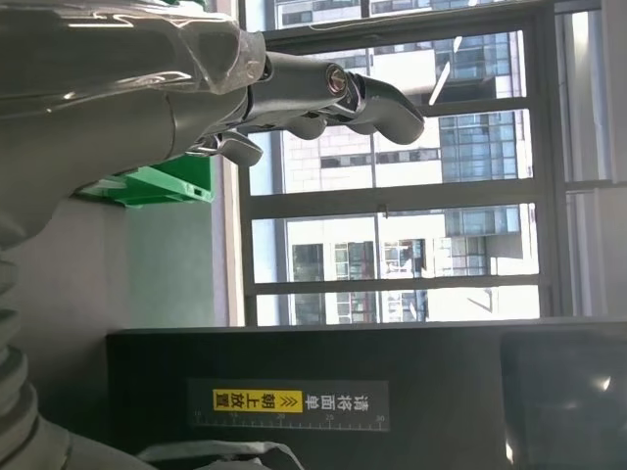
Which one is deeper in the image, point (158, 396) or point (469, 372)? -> point (158, 396)
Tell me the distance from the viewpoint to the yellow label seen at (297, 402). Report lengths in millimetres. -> about 375 mm
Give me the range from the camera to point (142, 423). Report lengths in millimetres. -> about 406 mm
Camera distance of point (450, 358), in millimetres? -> about 350 mm
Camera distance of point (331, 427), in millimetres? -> about 369 mm
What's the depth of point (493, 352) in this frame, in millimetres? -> about 344 mm
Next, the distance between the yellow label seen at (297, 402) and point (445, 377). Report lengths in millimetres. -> about 130 mm
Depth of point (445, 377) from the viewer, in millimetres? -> about 350 mm
